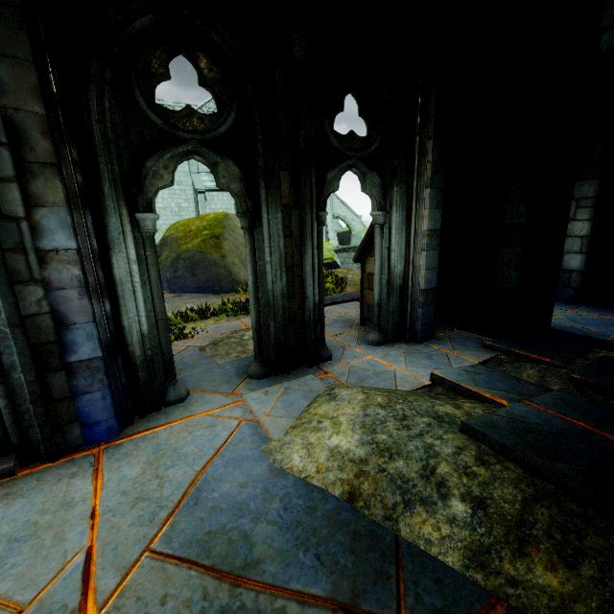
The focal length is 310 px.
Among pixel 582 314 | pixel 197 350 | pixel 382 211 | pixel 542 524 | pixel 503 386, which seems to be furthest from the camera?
pixel 582 314

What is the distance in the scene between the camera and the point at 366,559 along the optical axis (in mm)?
1908

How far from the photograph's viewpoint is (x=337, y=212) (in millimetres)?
36469

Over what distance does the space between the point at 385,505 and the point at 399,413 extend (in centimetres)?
86

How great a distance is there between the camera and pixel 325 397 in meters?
3.63

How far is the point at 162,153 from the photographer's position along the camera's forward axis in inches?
124

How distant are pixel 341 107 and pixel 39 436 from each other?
5.01 meters

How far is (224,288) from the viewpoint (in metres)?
12.2

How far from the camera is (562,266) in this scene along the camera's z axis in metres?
7.71

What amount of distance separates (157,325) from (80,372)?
33.9 inches

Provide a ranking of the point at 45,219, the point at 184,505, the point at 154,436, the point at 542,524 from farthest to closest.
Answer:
1. the point at 154,436
2. the point at 45,219
3. the point at 184,505
4. the point at 542,524

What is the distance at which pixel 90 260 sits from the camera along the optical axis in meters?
2.84

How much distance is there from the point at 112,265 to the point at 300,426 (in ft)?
8.07

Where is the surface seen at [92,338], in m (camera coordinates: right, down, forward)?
(-2.00, 0.29, 2.86)

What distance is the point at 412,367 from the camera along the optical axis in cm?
446

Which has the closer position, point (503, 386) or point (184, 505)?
point (184, 505)

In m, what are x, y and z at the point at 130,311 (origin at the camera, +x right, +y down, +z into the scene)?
(-1.84, 0.05, 3.21)

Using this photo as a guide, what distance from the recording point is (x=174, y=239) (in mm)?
14031

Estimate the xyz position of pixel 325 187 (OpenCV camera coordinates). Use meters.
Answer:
(0.26, -1.66, 4.26)

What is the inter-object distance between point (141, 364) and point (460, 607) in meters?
3.30

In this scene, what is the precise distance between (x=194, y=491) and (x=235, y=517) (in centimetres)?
45

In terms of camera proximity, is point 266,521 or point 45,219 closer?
point 266,521
